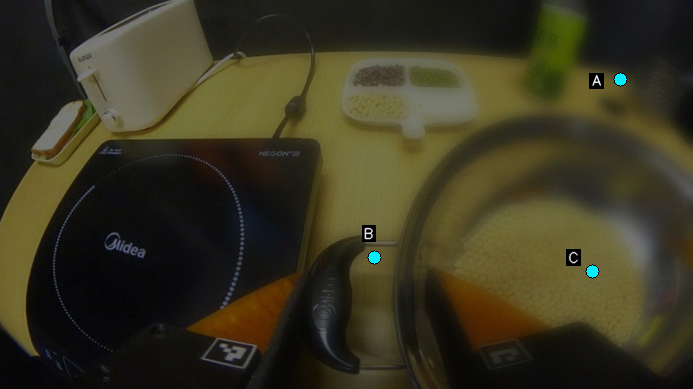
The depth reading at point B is 21 centimetres.
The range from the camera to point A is 33 centimetres.
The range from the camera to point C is 15 centimetres.
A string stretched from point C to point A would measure 49 centimetres.
